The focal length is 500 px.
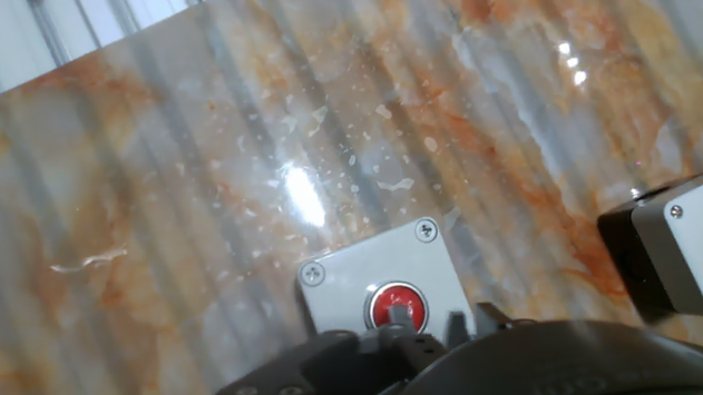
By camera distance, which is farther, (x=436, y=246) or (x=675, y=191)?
(x=675, y=191)

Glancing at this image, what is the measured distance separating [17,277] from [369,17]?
0.277 metres

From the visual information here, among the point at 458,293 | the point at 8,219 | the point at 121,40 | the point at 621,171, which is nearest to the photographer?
the point at 458,293

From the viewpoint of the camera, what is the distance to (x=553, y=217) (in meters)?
0.348

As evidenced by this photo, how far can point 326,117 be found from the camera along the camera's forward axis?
339 mm

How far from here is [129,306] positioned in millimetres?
307

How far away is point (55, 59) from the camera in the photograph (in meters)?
0.324

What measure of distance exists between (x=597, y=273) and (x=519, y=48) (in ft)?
0.549

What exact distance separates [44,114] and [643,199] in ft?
1.280

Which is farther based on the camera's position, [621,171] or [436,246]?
[621,171]

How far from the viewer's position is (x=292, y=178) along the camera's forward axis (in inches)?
12.99

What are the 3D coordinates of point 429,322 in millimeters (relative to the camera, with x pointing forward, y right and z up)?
(242, 38, -60)

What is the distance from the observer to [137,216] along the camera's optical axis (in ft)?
1.035

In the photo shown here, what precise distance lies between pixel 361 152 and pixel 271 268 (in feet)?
0.316

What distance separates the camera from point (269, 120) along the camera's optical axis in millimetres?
334

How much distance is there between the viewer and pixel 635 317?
34.5cm

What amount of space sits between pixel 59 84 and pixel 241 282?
0.556ft

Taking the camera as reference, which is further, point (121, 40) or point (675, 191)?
point (121, 40)

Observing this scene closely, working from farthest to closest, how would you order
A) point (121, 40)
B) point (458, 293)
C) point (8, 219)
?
point (121, 40)
point (8, 219)
point (458, 293)

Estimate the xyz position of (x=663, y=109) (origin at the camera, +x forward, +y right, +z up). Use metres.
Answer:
(0.369, 0.229, 0.065)

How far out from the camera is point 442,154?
34.5cm

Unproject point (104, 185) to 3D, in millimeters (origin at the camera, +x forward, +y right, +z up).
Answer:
(316, -153, 8)
